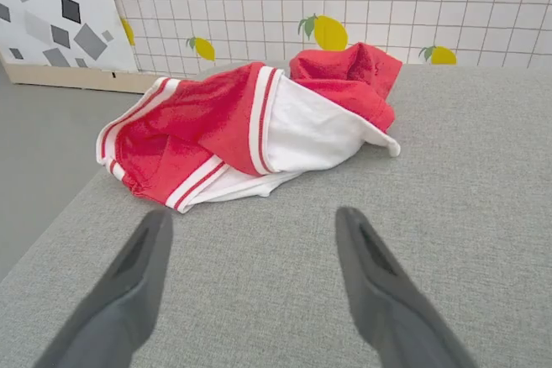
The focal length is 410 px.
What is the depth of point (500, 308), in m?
0.23
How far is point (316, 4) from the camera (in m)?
0.94
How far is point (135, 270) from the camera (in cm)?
8.5
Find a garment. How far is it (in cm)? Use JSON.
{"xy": [217, 137], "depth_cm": 32.7}
